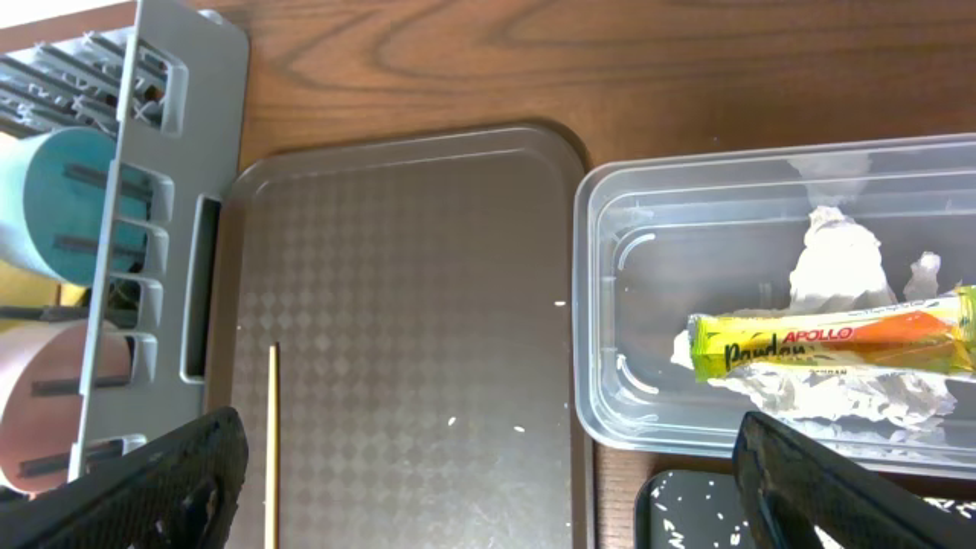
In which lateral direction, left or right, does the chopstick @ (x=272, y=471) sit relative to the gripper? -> left
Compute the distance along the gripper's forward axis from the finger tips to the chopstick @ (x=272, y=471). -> around 20.8 cm
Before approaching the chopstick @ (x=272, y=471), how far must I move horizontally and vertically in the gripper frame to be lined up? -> 16.4 cm to the left / 22.6 cm down
